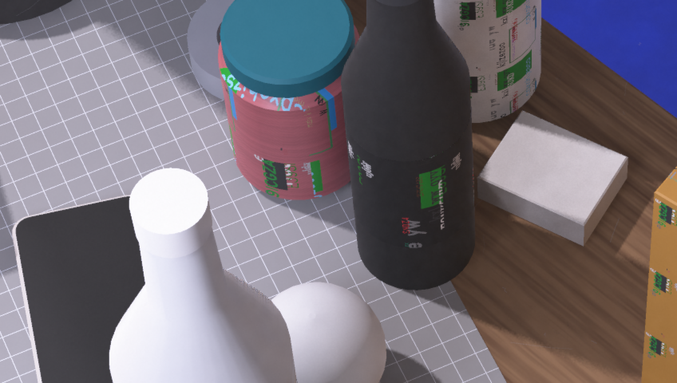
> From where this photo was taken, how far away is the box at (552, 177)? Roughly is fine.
Roughly 1.3m
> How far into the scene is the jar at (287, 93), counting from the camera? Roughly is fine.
Roughly 1.3m
